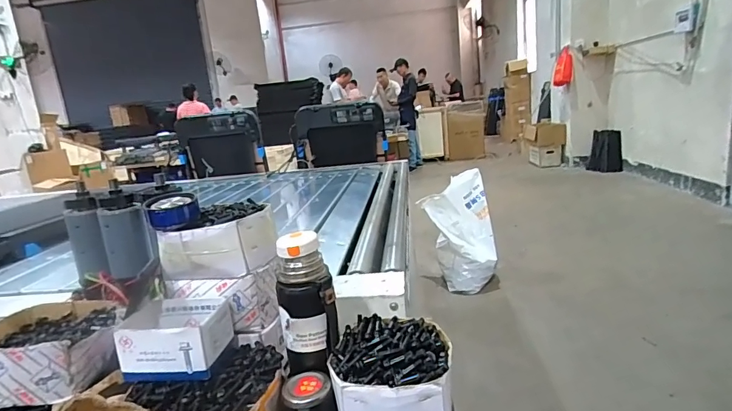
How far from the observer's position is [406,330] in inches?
22.83

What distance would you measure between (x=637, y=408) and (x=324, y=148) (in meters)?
1.795

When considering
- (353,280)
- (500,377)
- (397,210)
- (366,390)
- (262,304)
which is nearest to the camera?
(366,390)

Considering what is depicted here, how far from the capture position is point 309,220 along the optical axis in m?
1.373

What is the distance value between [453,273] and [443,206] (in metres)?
0.380

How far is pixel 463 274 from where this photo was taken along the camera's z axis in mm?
2298

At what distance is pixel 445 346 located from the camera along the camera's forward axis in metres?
0.553

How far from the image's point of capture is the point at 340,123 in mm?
2328

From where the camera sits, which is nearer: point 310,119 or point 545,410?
point 545,410

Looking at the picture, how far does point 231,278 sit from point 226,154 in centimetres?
203.2

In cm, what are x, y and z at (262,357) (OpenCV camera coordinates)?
(-13.6, 20.0, 56.6)

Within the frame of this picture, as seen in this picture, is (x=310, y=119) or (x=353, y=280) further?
(x=310, y=119)

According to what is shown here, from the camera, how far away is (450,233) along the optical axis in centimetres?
239.2

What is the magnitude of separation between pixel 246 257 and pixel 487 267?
76.59 inches

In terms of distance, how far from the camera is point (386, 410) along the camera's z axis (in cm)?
48.2

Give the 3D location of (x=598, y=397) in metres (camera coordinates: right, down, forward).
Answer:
(0.752, 0.622, 1.392)

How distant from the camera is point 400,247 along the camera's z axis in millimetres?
1017

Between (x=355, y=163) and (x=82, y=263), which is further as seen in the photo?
(x=355, y=163)

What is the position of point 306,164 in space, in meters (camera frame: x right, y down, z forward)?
(-0.339, -0.233, 2.439)

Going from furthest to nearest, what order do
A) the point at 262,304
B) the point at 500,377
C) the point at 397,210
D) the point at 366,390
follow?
the point at 500,377 > the point at 397,210 > the point at 262,304 > the point at 366,390

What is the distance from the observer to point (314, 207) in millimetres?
1512

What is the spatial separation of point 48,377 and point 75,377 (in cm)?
2.9

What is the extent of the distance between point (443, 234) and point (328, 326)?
191.0cm
